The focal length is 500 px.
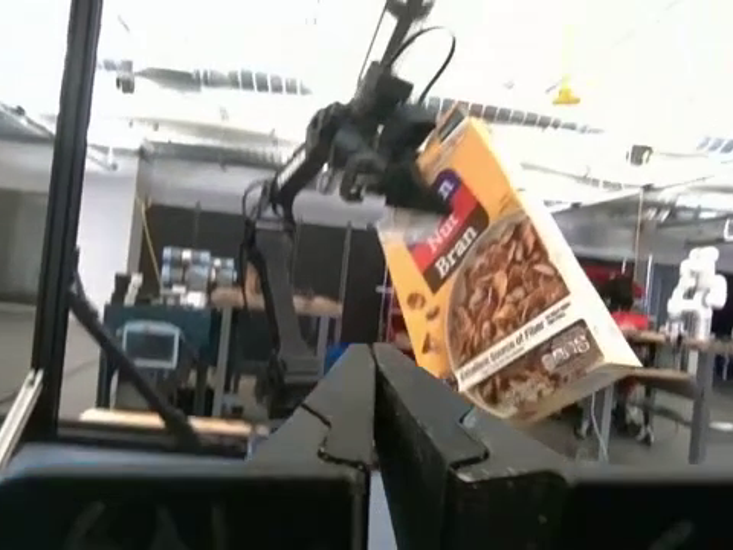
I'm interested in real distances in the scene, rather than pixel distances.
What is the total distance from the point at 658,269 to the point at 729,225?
746 mm

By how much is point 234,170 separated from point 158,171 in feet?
2.460

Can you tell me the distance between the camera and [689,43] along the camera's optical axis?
3440mm

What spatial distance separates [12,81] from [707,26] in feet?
17.533

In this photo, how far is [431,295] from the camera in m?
0.574

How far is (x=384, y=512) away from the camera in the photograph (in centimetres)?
61.9

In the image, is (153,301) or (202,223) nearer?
(153,301)

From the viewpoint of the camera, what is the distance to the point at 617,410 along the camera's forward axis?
4.255m

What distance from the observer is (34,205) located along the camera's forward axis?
4.603 m

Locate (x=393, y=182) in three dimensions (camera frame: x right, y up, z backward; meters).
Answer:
(0.031, 0.112, -0.600)

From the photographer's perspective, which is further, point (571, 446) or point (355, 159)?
point (571, 446)

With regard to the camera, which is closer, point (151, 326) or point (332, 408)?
point (332, 408)

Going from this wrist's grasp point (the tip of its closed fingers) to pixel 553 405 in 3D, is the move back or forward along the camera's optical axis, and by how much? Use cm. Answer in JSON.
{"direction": "forward", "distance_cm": 33.0}

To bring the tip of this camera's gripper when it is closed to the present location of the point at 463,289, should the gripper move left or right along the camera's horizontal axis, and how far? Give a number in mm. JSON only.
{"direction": "right", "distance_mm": 103}

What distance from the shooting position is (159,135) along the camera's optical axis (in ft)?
15.189

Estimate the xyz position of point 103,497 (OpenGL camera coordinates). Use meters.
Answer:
(-0.018, -0.015, -0.031)

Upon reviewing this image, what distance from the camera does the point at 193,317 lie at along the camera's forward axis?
9.119 ft

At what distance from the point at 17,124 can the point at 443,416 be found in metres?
5.699

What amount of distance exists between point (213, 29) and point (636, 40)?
292.0 centimetres

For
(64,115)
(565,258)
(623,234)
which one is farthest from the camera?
(623,234)

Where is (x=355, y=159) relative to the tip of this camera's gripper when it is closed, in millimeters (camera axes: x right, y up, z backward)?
(-14, 153, -461)

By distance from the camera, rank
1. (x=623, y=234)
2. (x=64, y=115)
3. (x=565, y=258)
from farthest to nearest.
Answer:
(x=623, y=234), (x=64, y=115), (x=565, y=258)

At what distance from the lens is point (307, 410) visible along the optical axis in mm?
70

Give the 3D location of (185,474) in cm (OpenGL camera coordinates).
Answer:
(-1.2, -1.3, -3.2)

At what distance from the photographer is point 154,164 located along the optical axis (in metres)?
4.643

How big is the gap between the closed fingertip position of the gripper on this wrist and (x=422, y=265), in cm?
49.2

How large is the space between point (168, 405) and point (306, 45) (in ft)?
11.227
